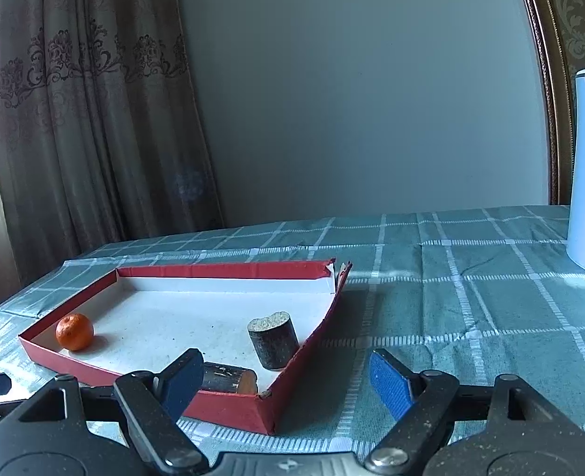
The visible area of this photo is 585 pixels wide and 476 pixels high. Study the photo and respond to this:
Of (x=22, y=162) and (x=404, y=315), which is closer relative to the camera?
(x=404, y=315)

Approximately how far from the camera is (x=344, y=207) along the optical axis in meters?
1.194

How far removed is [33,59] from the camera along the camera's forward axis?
0.745 meters

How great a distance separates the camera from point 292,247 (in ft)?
1.609

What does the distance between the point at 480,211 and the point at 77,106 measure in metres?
1.066

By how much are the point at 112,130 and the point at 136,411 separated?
3.769 feet

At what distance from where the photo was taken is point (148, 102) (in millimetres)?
1158

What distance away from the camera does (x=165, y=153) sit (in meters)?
1.233

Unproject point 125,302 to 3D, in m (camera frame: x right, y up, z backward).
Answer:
(-0.216, -0.080, -0.413)

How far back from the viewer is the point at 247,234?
633 mm

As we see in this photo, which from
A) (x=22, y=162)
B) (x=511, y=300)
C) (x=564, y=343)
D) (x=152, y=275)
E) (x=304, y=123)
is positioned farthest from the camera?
(x=304, y=123)

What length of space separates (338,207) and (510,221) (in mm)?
760

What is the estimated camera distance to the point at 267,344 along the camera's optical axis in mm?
246

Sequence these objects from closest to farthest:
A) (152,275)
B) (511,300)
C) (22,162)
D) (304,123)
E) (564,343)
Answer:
(564,343) < (511,300) < (152,275) < (22,162) < (304,123)

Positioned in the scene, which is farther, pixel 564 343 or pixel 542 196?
pixel 542 196

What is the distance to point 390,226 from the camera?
0.539 metres

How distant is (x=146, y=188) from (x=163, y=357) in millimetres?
946

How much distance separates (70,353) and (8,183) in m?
0.761

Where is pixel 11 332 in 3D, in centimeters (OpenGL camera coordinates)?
(-41.4, -12.7, -37.8)

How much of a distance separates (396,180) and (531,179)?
1.410 feet

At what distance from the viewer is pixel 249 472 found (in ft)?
0.163

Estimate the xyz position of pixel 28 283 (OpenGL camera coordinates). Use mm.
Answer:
(-742, -108, -777)
